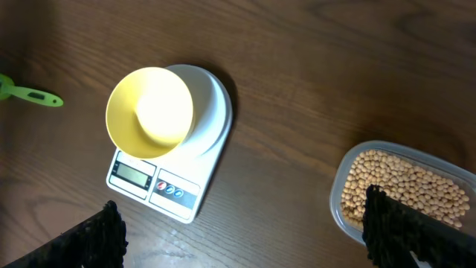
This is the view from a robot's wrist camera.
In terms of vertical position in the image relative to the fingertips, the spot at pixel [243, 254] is further down.
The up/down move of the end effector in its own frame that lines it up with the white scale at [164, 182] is 143 mm down.
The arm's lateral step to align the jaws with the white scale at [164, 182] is 106 mm to the left.
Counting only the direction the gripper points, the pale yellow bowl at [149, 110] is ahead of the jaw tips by 258 mm.
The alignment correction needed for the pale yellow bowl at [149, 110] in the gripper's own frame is 126 mm to the left and 44 mm down.
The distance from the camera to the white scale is 356 mm.
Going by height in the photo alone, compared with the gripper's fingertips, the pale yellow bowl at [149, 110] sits higher.
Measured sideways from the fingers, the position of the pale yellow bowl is 126 mm to the left.
